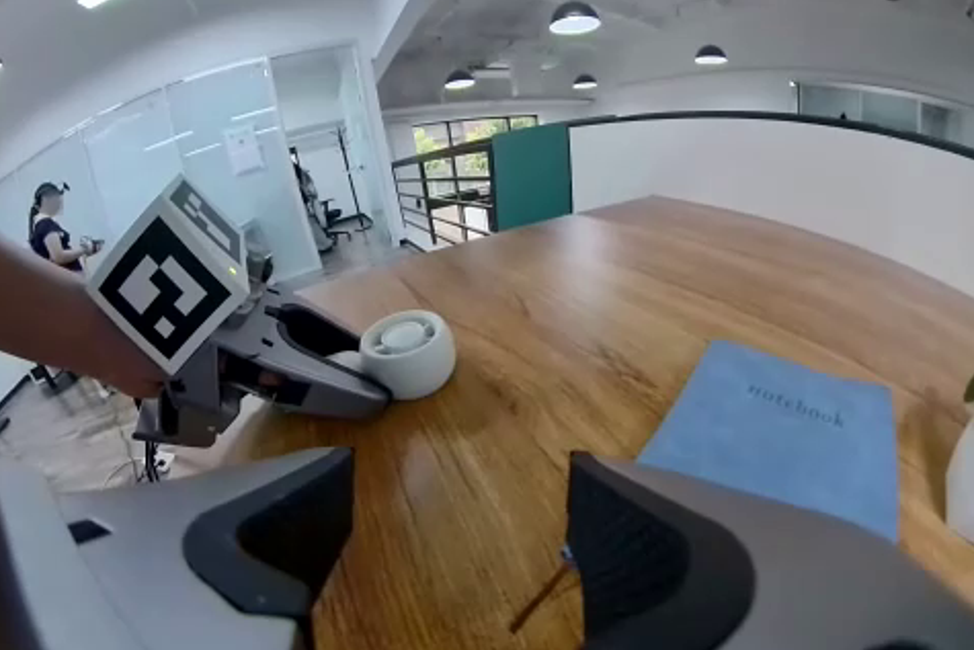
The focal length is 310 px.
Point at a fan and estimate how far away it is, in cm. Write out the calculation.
Location: (407, 349)
Edges: (359, 355), (456, 355)
Apparent size = 456 - 359 = 97 px
True size ~ 7.0 cm
Distance = focal length * true size / apparent size = 310 * 7.0 / 97 = 22.4 cm
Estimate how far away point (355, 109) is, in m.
3.368
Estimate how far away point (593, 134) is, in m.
0.883
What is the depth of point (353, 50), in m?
2.699
